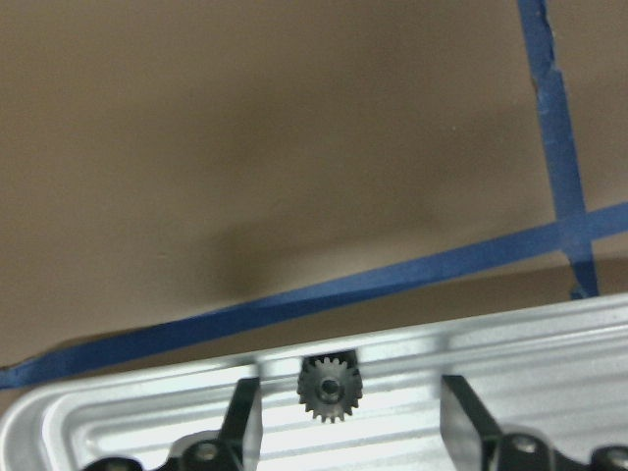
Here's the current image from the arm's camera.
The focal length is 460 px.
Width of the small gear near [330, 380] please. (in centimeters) ~2.1 cm
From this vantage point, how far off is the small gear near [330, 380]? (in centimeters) ~14.7 cm
